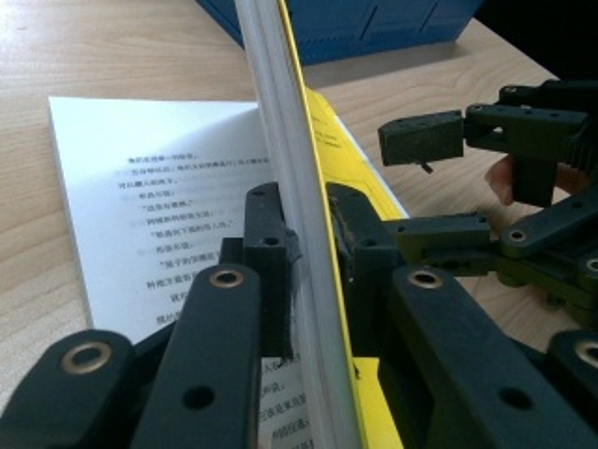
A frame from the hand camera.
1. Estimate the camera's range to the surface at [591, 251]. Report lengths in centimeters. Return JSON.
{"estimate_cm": 12.4}
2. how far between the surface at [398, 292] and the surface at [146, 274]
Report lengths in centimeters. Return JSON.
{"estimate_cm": 10.5}
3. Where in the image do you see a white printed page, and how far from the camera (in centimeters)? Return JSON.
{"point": [152, 216], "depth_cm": 16.1}
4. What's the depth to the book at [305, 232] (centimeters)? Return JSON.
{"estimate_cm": 9.0}
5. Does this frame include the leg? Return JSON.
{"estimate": false}
